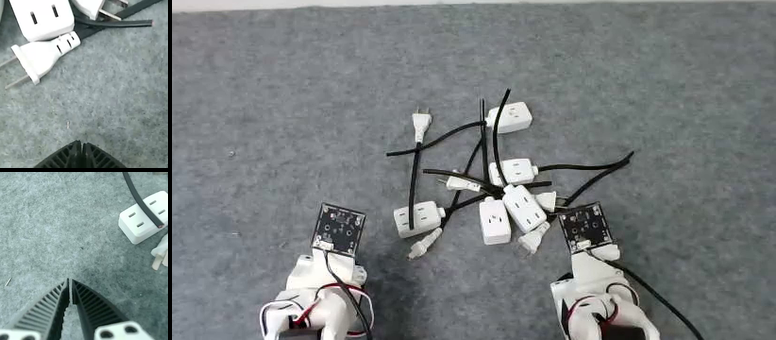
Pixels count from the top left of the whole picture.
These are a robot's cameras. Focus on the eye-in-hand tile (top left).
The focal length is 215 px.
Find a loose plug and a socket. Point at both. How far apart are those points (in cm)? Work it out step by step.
Loose plug: at (39, 56), depth: about 12.7 cm
Socket: at (41, 17), depth: about 12.0 cm
Offset across the image: about 2.0 cm
Depth offset = 12.7 - 12.0 = 0.7 cm
Total distance = sqrt(offset across the image^2 + depth offset^2) = sqrt(2.0^2 + 0.7^2) = 2.1 cm
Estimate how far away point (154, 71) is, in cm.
14.7
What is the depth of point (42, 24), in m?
0.120
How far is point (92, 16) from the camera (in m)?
0.136
